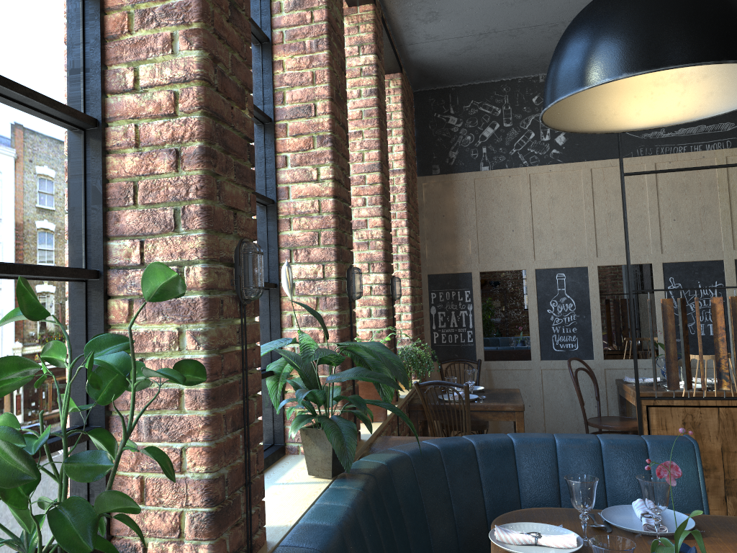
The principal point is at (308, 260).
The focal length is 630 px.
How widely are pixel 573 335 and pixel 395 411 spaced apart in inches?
142

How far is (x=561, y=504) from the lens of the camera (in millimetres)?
2546

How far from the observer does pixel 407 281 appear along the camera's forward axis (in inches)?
192

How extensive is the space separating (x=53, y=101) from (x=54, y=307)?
42 centimetres

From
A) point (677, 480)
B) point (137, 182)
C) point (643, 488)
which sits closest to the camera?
point (137, 182)

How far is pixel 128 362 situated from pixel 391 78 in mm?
4394

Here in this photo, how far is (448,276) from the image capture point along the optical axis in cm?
557

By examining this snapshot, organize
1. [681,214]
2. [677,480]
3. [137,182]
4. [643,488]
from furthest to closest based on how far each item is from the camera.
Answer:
[681,214], [677,480], [643,488], [137,182]

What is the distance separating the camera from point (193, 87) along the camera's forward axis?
4.56ft

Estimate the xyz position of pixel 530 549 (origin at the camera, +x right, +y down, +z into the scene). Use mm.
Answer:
(663, 858, 1884)

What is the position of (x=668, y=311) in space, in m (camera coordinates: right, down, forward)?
(1.99, 0.28, 3.51)

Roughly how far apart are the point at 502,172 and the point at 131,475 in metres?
4.75

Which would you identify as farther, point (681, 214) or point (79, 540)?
point (681, 214)

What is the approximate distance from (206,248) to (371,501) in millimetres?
1131

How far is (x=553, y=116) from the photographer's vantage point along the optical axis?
1.71 metres

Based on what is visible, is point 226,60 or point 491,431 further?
point 491,431

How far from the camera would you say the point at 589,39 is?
1.42m

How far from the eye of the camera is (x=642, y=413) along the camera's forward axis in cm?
350

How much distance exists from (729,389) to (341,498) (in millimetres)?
2610

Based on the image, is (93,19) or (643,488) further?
(643,488)

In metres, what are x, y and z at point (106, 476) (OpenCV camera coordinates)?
(-0.44, 0.47, 1.38)

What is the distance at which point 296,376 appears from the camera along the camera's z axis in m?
2.56

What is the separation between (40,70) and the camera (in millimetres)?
1306
